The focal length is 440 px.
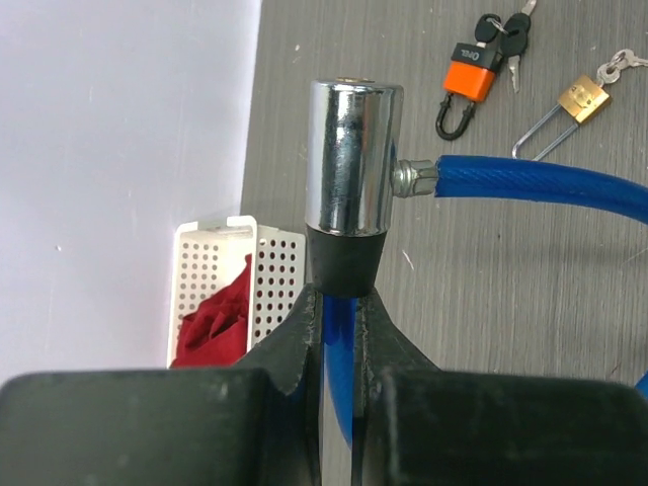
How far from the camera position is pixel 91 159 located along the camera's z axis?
57.4 cm

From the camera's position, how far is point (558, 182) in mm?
130

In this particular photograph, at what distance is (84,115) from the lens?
566 millimetres

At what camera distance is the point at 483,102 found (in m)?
0.391

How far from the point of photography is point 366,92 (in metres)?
0.105

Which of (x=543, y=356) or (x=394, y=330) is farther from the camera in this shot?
(x=543, y=356)

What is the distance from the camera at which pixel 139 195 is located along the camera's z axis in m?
0.615

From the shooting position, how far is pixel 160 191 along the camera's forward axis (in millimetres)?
633

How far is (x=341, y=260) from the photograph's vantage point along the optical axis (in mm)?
122

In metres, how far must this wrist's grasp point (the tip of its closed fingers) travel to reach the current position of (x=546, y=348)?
0.257

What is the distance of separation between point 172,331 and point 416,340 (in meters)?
0.385

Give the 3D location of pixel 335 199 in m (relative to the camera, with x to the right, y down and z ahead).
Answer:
(0.003, -0.011, 0.115)

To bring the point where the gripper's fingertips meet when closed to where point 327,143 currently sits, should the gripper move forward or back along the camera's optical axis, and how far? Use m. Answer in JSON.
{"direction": "back", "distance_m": 0.038}

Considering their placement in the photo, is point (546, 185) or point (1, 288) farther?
point (1, 288)

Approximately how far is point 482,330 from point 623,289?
11.4 centimetres

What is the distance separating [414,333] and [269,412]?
1.327 ft

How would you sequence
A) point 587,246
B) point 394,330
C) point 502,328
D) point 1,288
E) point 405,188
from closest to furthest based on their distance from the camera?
point 394,330
point 405,188
point 587,246
point 502,328
point 1,288

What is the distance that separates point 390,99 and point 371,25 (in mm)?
458

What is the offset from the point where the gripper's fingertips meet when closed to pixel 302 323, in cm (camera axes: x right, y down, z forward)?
(-0.9, 0.1, -4.3)

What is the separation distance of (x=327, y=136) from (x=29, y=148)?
1.817ft

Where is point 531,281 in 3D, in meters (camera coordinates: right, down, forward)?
(0.167, 0.031, 0.345)

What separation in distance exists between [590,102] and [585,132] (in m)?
0.022

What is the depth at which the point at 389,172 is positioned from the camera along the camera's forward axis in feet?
0.383

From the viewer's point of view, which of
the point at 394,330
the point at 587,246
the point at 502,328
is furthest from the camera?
the point at 502,328

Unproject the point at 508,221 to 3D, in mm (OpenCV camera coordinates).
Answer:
(157, -18, 364)

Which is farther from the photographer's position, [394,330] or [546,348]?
[546,348]

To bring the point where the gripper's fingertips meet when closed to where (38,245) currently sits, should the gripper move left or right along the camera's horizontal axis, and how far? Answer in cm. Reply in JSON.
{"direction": "left", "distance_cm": 34.9}
